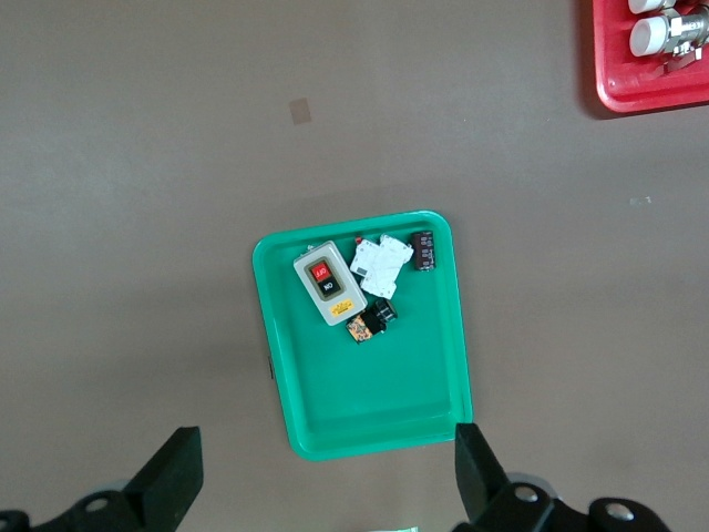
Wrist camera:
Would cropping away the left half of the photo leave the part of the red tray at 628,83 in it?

yes

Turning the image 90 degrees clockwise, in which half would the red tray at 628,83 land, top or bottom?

bottom

